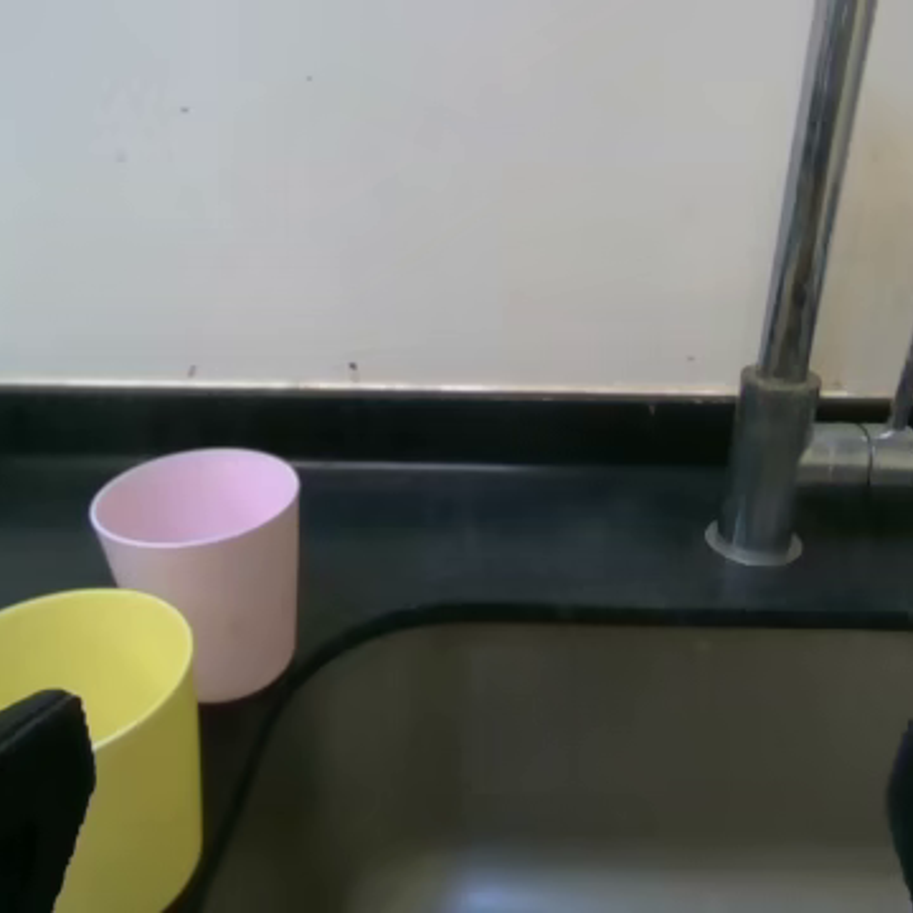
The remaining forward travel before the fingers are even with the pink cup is 22.4 cm.
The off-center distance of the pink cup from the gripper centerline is 13.4 cm to the left.
